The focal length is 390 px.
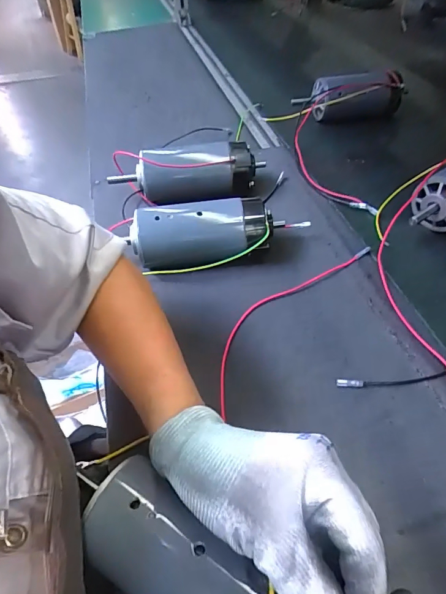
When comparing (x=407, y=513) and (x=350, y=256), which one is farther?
(x=350, y=256)

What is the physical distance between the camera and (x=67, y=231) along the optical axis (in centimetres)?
29.0

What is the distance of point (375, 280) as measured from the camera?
475 mm

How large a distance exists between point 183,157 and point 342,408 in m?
0.401

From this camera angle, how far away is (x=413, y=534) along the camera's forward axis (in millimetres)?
300

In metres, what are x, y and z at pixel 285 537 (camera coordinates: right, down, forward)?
(0.030, 0.117, 0.191)

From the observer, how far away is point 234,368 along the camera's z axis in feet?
1.334

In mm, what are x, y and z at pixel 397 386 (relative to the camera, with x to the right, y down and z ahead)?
(169, 87, 380)

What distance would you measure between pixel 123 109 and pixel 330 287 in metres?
0.846

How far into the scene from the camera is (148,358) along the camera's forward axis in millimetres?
277

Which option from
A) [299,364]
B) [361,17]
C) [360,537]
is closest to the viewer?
[360,537]

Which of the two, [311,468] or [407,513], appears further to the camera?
[407,513]

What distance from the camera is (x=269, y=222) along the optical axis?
1.604ft

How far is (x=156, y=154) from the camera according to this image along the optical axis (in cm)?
58.3

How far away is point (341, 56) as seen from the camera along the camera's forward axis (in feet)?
3.473

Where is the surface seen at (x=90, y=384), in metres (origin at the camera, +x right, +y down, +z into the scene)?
(-0.299, 0.198, 0.893)

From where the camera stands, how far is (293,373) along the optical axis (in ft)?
1.306

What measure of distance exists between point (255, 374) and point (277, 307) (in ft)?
0.303

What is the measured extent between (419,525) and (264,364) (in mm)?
183

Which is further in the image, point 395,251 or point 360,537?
point 395,251

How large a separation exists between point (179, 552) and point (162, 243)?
12.87 inches

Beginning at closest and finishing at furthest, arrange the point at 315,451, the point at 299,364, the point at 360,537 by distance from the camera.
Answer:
the point at 360,537 → the point at 315,451 → the point at 299,364

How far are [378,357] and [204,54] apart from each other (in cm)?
93.5
